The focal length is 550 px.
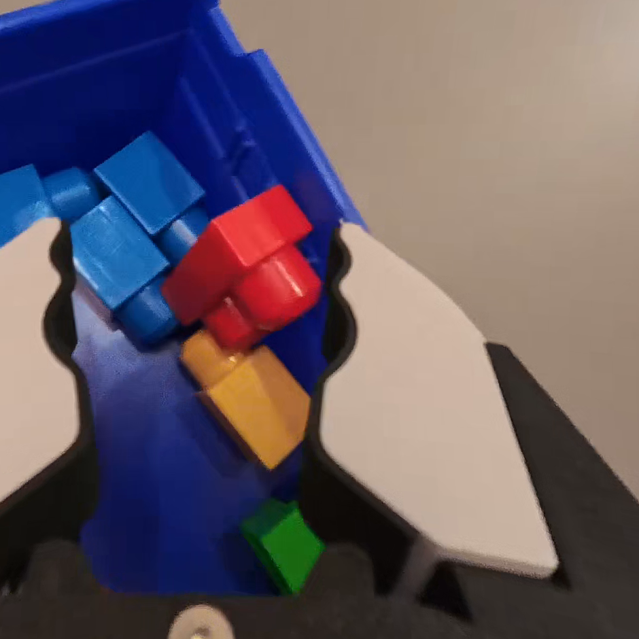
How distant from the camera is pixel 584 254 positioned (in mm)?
330

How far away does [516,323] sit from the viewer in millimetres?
308

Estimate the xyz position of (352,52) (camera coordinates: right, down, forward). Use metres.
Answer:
(0.017, -0.148, 0.300)

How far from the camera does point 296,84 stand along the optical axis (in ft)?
0.934

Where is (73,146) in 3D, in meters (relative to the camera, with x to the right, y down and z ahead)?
(-0.103, -0.072, 0.208)

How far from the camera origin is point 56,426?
7.0 centimetres

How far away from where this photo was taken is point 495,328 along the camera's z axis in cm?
30.3

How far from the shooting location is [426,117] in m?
0.310

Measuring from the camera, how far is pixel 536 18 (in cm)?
34.8

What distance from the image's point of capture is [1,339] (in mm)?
80

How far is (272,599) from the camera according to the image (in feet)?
0.183

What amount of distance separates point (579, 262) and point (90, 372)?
10.29 inches

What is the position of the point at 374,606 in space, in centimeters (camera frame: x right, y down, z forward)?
(0.4, 2.7, 5.7)
